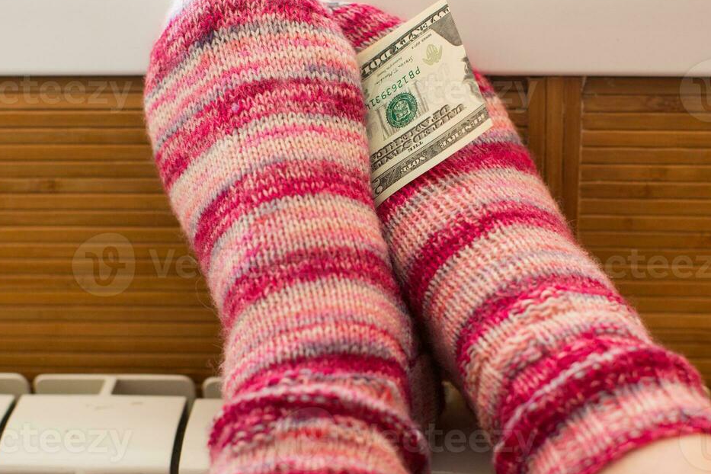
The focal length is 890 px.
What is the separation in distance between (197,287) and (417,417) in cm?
19

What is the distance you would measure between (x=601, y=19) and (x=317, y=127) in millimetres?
204

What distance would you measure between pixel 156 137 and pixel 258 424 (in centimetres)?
27

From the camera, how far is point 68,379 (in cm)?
63

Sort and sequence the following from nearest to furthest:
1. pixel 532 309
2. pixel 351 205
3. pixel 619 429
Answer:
pixel 619 429 < pixel 532 309 < pixel 351 205

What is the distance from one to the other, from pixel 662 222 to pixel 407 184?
0.18 m

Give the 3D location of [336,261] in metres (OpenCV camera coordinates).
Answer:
(-0.01, 0.02, 0.57)

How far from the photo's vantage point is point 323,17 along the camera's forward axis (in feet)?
2.17

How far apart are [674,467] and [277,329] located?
23cm

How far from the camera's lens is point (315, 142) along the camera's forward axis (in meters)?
0.63

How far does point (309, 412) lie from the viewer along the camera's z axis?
449mm

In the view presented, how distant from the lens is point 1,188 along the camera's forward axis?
0.64 metres

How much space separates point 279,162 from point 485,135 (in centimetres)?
15

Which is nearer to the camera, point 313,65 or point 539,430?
point 539,430

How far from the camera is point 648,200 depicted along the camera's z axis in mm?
615

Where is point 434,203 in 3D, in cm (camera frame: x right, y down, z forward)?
(6, -2, 64)

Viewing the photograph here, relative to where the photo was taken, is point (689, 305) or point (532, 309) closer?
point (532, 309)

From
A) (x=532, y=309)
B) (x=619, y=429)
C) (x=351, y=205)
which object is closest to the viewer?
(x=619, y=429)

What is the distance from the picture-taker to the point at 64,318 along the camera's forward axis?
663 mm

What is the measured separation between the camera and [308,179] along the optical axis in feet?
2.01

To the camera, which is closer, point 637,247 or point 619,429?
point 619,429

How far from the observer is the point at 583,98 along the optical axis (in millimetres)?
597

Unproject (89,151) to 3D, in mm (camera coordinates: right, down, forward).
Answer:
(-186, -60, 627)
